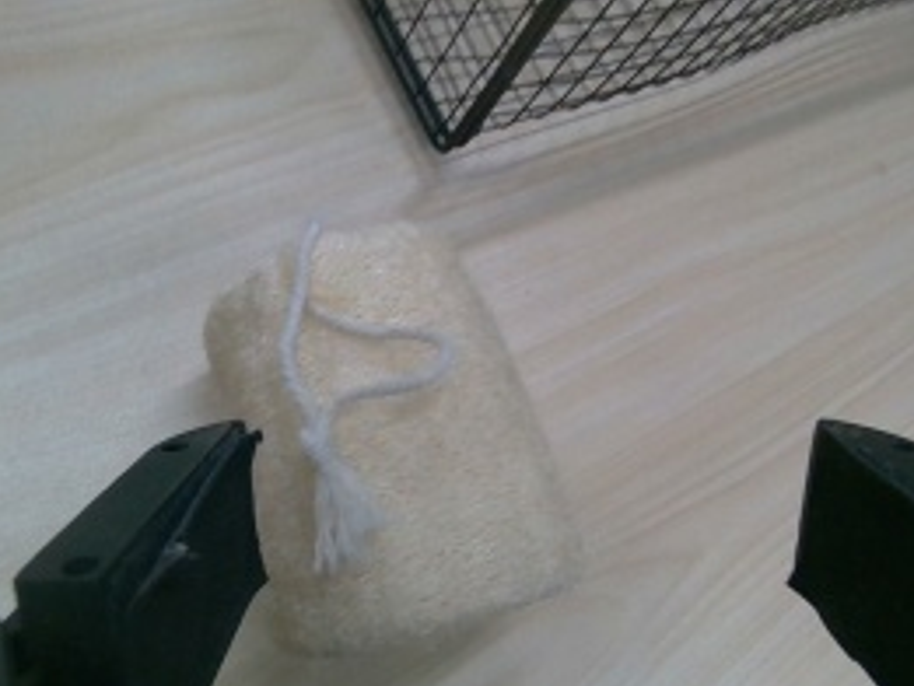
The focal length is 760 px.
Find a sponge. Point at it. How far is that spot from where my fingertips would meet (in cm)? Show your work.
Where the fingertips would meet: at (520, 467), depth: about 11.4 cm
Sponge: at (453, 547), depth: about 13.2 cm
Ahead = object depth - fingertip depth = 13.2 - 11.4 = 1.8 cm
Right of the fingertips: about -1.0 cm
Down from the fingertips: about 1.5 cm
Distance = sqrt(ahead^2 + right^2 + down^2) = sqrt(1.8^2 + (-1.0)^2 + 1.5^2) = 2.5 cm
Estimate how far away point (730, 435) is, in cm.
23.9
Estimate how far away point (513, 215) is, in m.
0.226
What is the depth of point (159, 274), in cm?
18.3
